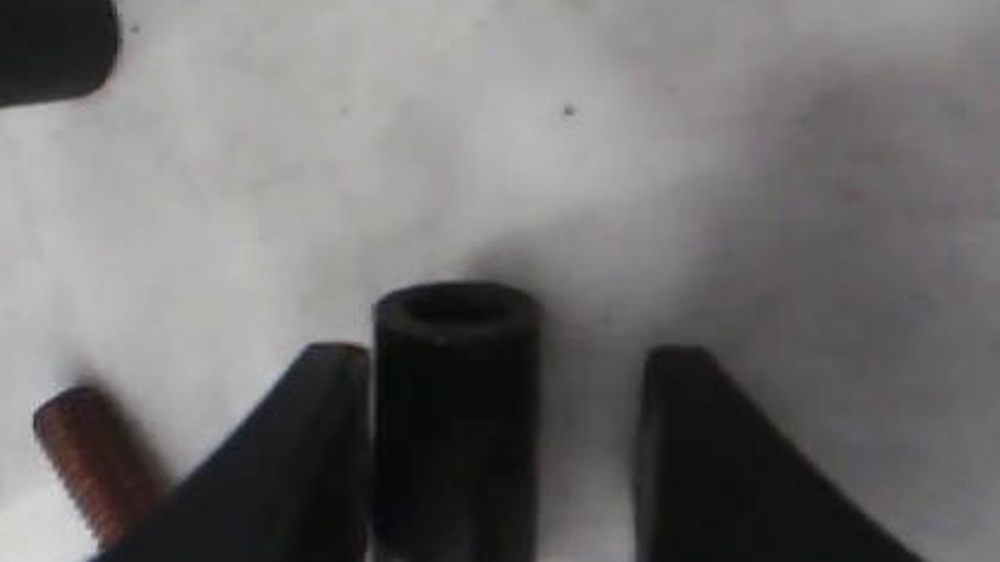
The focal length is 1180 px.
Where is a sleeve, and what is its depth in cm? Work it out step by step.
Position in the image: (458, 469)
Endpoints: (373, 463), (536, 466)
Span in the image = √((536 - 373)² + (466 - 463)²) = 163 px
Real span ≈ 1.6 cm
Depth = focal length × real span / span in the image = 1180 × 1.6 / 163 = 11.6 cm
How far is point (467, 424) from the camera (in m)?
0.114
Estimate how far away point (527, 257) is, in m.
0.129
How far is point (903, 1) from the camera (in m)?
0.109
